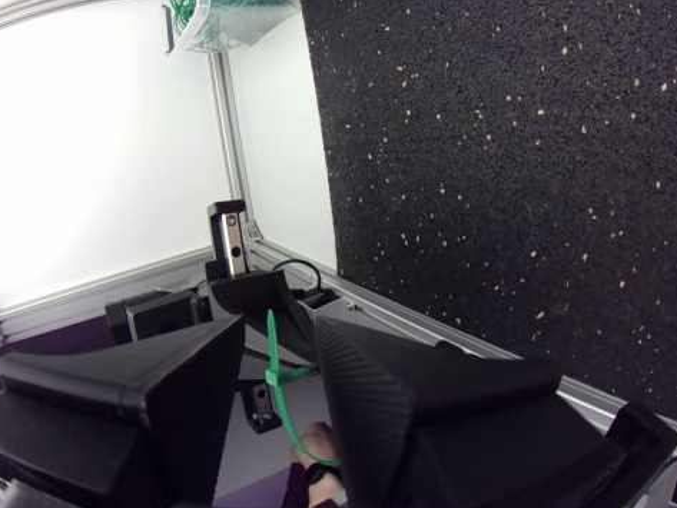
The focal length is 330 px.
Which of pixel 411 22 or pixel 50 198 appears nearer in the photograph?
pixel 411 22

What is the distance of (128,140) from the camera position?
0.59 meters

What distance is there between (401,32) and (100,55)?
0.66 m

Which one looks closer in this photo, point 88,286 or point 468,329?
point 468,329

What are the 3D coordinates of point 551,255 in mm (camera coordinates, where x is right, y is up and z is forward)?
(193, -4, 247)

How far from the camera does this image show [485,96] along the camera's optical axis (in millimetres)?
248

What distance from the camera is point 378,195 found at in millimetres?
405

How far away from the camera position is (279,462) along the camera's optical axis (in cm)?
121.0

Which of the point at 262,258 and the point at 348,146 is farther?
the point at 262,258

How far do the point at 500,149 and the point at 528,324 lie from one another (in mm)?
169

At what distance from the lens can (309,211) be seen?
57.0 cm

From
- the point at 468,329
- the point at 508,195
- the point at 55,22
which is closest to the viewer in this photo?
the point at 508,195

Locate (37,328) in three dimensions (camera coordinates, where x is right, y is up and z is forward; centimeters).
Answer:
(-67.2, -18.8, 49.2)

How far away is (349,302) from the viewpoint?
0.48m

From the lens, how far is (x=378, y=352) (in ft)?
0.24

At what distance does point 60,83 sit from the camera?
1.454 ft

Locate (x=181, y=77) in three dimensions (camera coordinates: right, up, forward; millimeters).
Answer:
(-358, 419, 621)

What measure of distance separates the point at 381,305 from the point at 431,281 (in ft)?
0.30

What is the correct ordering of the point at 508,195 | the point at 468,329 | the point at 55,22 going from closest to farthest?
the point at 508,195, the point at 468,329, the point at 55,22

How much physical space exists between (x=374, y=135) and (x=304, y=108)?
170 millimetres

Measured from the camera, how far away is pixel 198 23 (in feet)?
1.04

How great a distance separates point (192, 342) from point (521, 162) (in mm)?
282

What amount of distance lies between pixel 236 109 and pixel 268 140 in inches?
6.63
